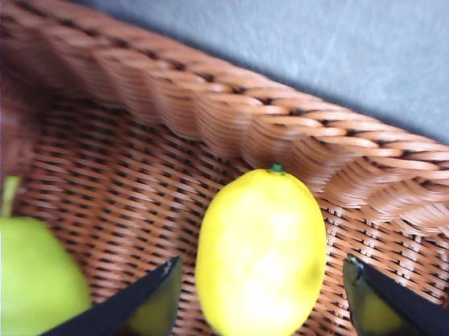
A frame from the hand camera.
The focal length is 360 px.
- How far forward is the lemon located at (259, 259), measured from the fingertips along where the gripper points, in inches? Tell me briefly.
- The approach-axis offset between the TCP and the lemon located at (259, 259) is 0.3 in.
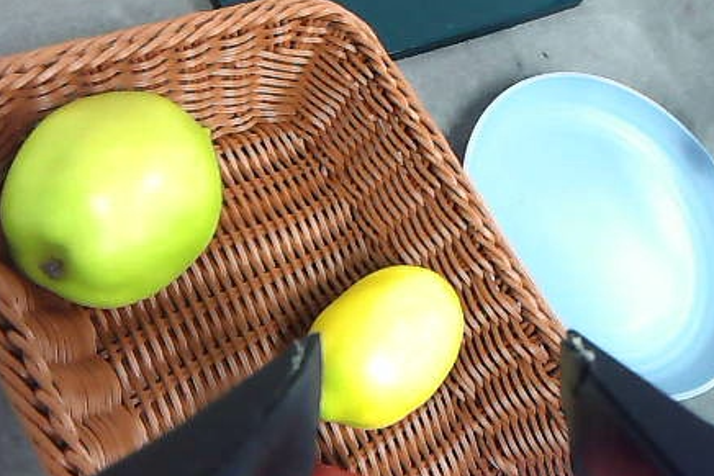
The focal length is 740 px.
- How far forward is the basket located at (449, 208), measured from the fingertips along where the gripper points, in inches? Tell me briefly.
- The approach-axis offset between the TCP and the basket located at (449, 208) is 8.0 in.
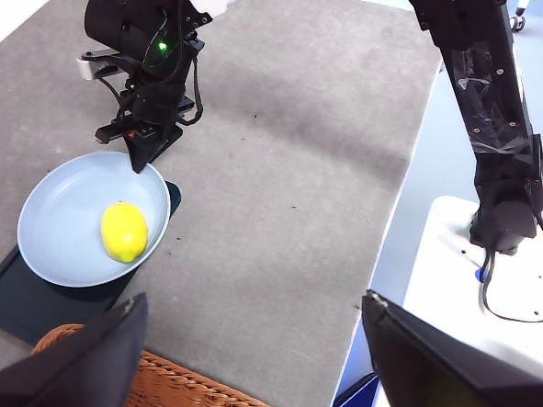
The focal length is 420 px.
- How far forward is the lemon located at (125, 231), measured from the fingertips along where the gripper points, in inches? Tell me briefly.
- The approach-axis offset between the TCP and the lemon located at (125, 231) is 14.0 in.
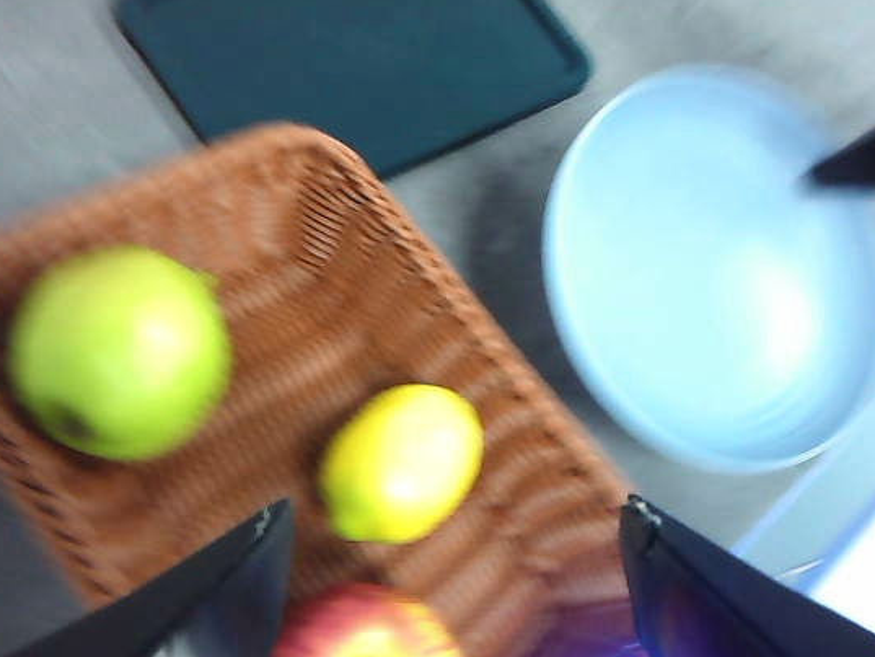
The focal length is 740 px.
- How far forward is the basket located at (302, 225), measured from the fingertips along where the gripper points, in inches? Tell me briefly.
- The approach-axis offset between the TCP and the basket located at (302, 225) is 10.1 in.
